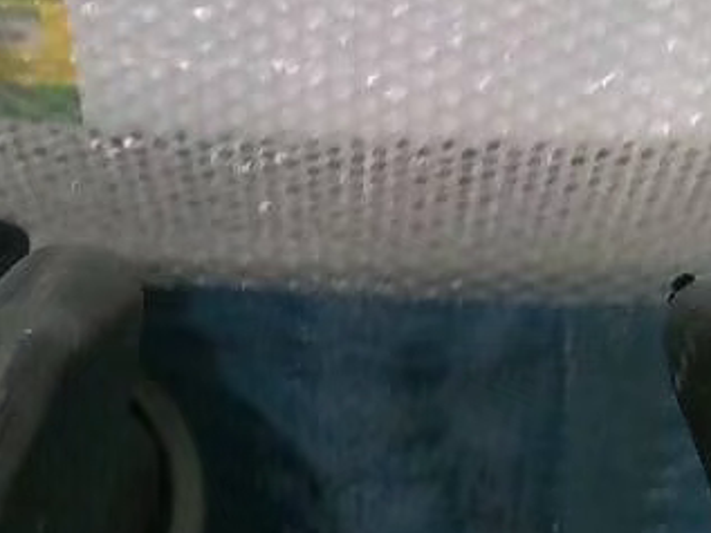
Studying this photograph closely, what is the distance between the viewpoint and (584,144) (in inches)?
11.61

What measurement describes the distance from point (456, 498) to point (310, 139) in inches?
6.73

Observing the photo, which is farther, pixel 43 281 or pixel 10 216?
pixel 10 216

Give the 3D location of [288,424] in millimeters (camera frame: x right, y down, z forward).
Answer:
(-28, 64, 379)

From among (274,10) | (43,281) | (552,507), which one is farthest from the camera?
(552,507)

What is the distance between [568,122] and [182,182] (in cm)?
12.9

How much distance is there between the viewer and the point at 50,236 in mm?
328

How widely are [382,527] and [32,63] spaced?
0.775 ft

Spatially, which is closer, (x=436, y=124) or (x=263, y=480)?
(x=436, y=124)

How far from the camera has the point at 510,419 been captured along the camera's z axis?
0.363 m

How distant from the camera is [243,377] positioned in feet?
1.213

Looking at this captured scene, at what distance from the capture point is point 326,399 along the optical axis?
37.0 cm

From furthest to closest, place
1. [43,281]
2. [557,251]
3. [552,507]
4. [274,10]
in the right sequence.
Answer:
[552,507] > [557,251] > [274,10] > [43,281]

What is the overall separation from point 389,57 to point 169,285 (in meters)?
0.124

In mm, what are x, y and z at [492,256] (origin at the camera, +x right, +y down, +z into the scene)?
(48, -4, 323)

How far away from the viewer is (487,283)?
33.0 centimetres

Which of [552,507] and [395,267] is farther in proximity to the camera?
[552,507]

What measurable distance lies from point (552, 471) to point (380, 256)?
121 millimetres

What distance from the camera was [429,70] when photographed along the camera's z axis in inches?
11.08

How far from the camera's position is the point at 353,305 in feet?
1.122

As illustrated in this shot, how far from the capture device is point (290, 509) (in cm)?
39.9

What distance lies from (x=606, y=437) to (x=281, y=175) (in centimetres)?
16.8

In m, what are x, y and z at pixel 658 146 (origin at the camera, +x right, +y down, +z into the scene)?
(0.097, -0.039, 0.295)
